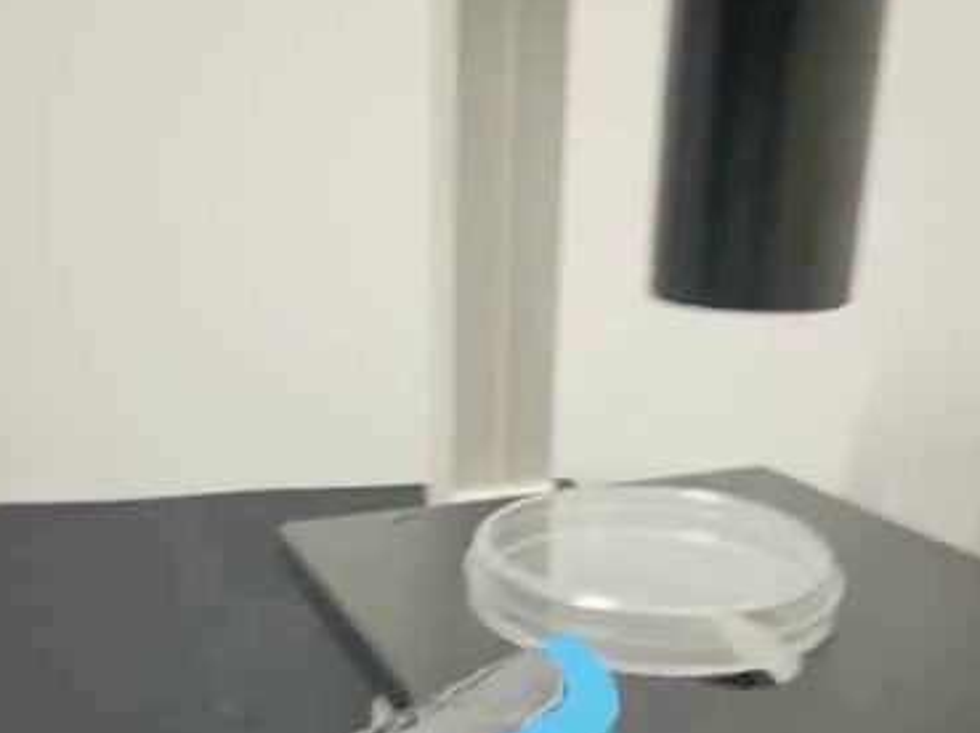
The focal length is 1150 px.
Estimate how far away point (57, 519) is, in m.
0.89
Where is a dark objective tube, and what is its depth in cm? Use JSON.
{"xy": [774, 17], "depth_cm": 22.9}
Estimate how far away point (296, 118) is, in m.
0.87
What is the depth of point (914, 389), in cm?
51.7
